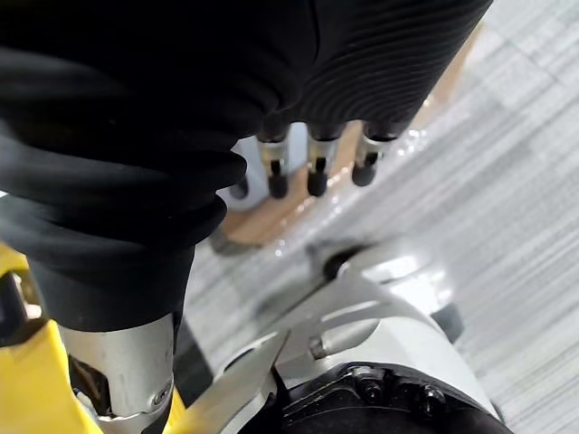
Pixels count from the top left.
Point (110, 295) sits 0.062 metres from the camera.
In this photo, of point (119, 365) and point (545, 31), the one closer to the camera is point (119, 365).
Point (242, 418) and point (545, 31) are 0.775 metres apart.
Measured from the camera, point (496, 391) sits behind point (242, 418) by 0.375 metres.
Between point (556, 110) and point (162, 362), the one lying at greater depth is point (556, 110).
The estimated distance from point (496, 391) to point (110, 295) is 0.654 metres.
